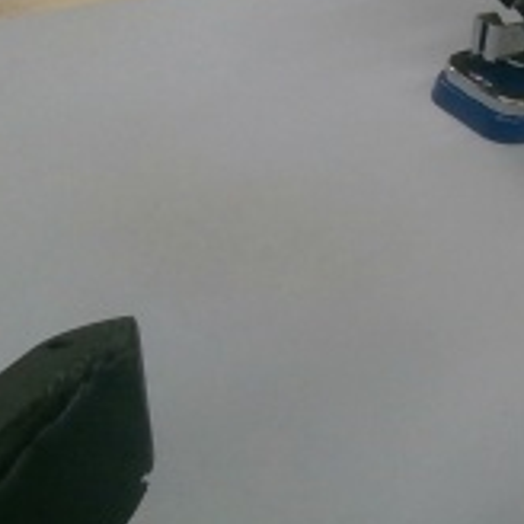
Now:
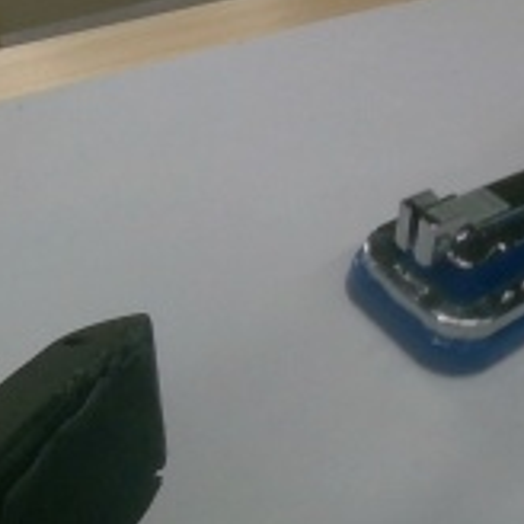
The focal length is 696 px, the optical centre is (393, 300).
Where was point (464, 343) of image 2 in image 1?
[518, 118]
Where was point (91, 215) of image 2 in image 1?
[247, 53]
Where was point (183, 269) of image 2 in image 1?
[316, 83]
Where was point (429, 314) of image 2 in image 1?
[494, 98]
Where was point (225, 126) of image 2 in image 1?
[339, 7]
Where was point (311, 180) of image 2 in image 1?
[405, 40]
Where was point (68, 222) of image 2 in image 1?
[232, 55]
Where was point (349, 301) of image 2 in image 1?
[435, 104]
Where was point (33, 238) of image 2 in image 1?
[209, 63]
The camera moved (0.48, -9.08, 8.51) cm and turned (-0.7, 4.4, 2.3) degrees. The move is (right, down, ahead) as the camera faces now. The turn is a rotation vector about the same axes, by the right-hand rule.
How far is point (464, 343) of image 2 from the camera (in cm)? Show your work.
Same point in image 1: (518, 118)
Lens distortion: small
Corrected for the turn = (518, 118) rotated by (0.7, -4.4, -2.3) degrees = (456, 107)
Disparity in y = 107 - 343 = -236 px
Pixels from centre = 107 - 300 = -193 px
Depth = (focal length * move down - pixels from centre * move ahead) / disparity = (696 * (-9.08) - (-193) * 8.51) / (-236) = (-6319.68 - (-1642.43)) / (-236) = -4677.25 / (-236) = 19.8 cm
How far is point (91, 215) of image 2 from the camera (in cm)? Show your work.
Same point in image 1: (247, 53)
Lens distortion: small
Corrected for the turn = (247, 53) rotated by (0.7, -4.4, -2.3) degrees = (179, 46)
Disparity in y = 46 - 215 = -169 px
Pixels from centre = 46 - 300 = -254 px
Depth = (focal length * move down - pixels from centre * move ahead) / disparity = (696 * (-9.08) - (-254) * 8.51) / (-169) = (-6319.68 - (-2161.54)) / (-169) = -4158.14 / (-169) = 24.6 cm
